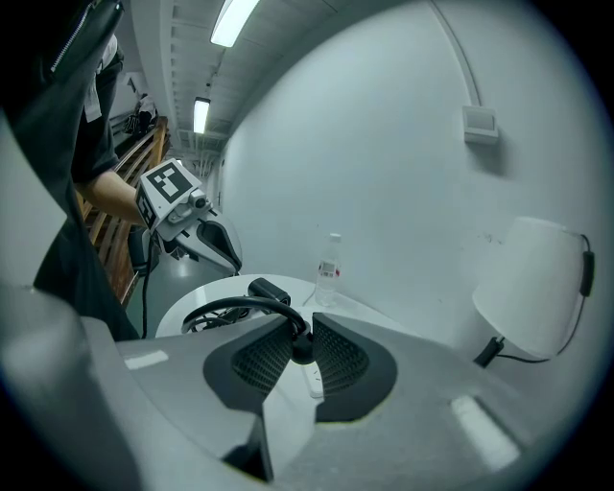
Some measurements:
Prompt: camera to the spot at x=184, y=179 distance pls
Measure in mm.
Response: I'd say 167 millimetres.

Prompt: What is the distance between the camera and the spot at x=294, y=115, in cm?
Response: The depth is 72.1 centimetres.

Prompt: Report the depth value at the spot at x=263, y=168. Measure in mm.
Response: It's about 1052 millimetres away.

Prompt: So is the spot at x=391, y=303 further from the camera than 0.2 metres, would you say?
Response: yes

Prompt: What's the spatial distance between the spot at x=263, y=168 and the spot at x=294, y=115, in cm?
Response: Best guess: 46.4 centimetres.

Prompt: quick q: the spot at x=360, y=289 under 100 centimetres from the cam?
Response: yes

